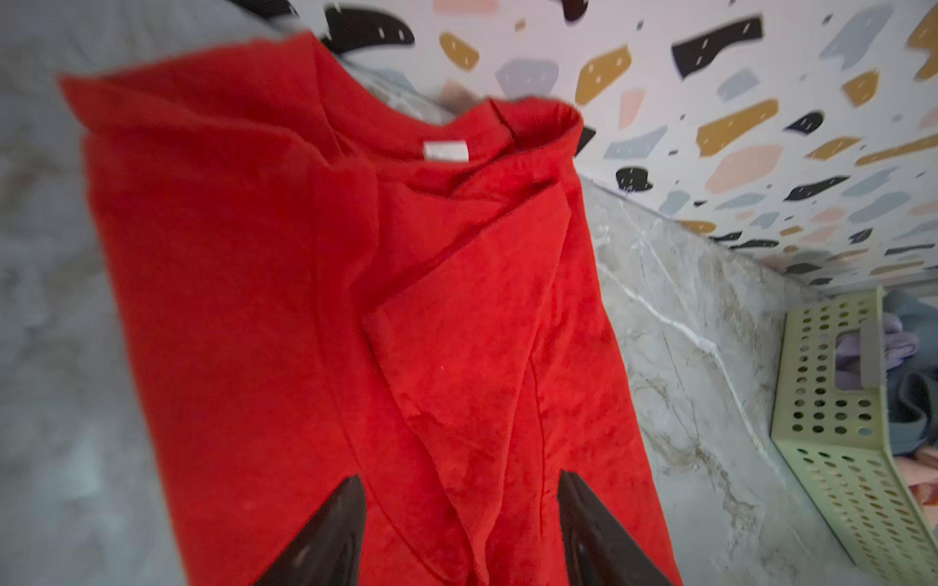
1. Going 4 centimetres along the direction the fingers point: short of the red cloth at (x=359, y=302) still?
Yes.
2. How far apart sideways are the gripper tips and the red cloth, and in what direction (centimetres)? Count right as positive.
-4.9
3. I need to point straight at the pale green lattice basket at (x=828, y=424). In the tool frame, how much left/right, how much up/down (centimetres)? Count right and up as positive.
35.1, -14.5
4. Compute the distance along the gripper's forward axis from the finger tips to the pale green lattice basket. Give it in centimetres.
16.7
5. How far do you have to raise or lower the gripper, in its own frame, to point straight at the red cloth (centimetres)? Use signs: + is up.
1.8
